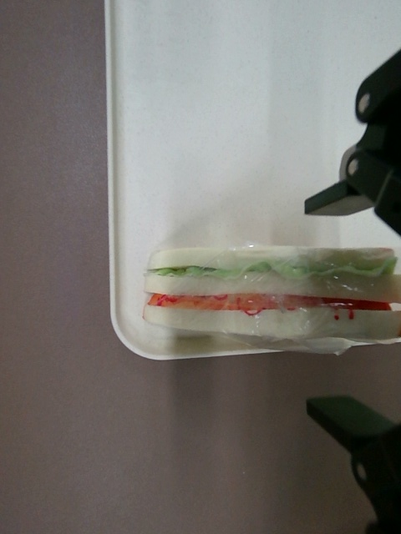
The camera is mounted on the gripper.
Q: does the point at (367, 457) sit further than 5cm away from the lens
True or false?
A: True.
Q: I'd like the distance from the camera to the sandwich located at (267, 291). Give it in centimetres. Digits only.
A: 17.9
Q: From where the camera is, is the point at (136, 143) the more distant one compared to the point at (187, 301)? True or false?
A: True.
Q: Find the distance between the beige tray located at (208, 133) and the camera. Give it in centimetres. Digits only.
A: 22.7
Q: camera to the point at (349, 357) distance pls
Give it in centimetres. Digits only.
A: 26.3
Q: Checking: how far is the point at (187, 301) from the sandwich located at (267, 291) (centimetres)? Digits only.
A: 4.7
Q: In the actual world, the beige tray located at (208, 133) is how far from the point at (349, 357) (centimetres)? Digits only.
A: 20.7
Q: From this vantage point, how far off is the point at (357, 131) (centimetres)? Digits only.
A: 24.6
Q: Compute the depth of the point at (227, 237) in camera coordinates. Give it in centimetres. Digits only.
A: 23.5
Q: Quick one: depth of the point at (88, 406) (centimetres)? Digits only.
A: 22.9
